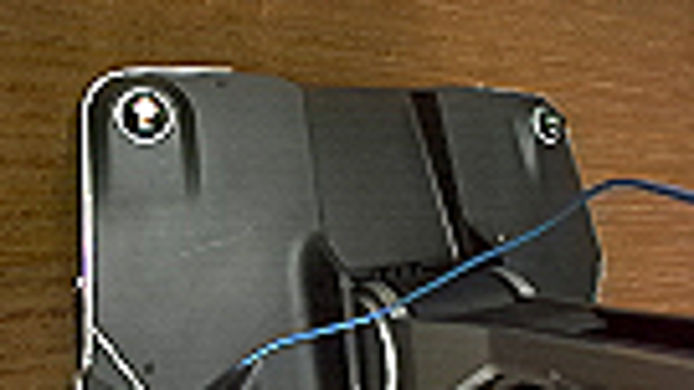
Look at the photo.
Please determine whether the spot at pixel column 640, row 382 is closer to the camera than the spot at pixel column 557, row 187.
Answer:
yes
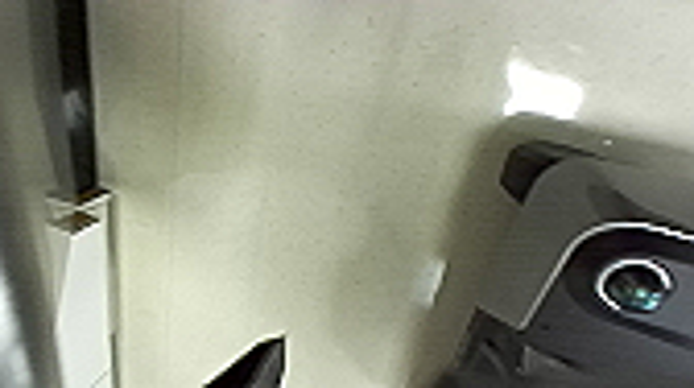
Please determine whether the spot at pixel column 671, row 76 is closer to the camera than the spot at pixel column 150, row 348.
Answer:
yes
